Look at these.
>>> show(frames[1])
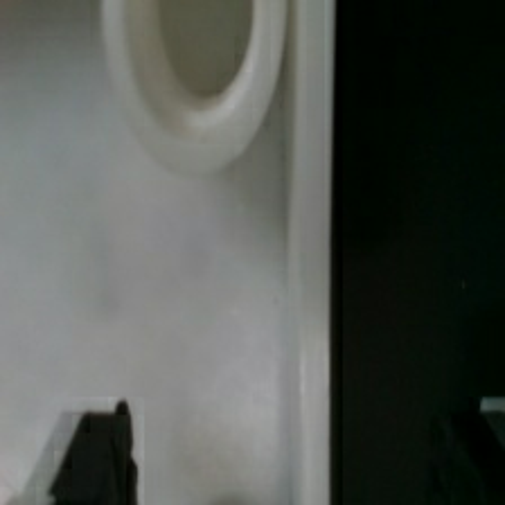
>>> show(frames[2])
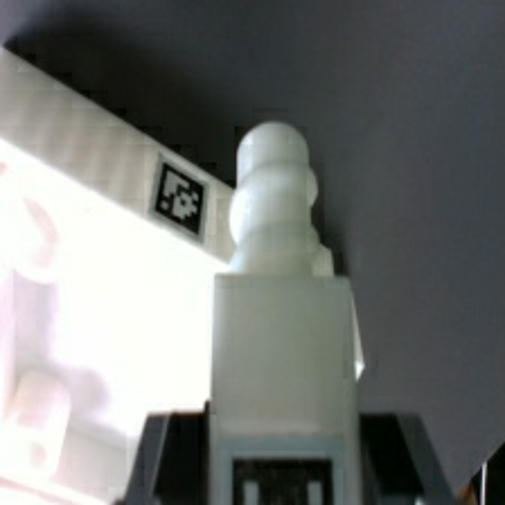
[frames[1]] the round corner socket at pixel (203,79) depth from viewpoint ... 9.0 cm
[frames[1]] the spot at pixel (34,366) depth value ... 10.5 cm
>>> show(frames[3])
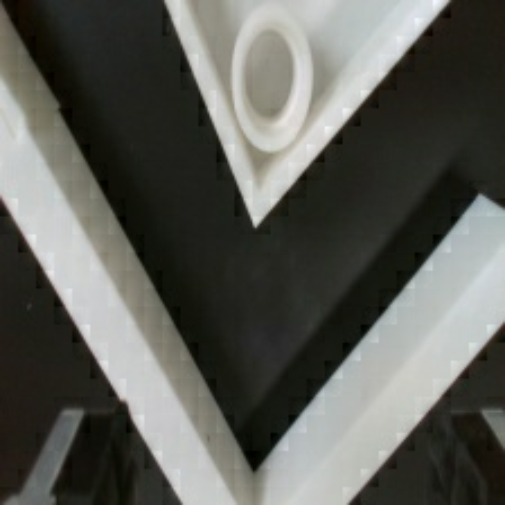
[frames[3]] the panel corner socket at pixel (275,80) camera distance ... 16.8 cm
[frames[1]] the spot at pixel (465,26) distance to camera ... 9.6 cm
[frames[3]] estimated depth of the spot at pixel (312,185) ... 18.1 cm
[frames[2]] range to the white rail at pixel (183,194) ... 16.8 cm
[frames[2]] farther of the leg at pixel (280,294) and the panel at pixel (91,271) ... the panel
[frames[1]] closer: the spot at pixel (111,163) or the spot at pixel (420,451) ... the spot at pixel (111,163)
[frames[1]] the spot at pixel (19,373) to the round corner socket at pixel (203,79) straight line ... 7.4 cm
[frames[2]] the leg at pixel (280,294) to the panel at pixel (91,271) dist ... 16.1 cm
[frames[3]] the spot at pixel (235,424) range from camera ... 20.2 cm
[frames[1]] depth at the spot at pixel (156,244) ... 10.0 cm
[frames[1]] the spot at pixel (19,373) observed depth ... 10.5 cm
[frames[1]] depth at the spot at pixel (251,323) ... 10.7 cm
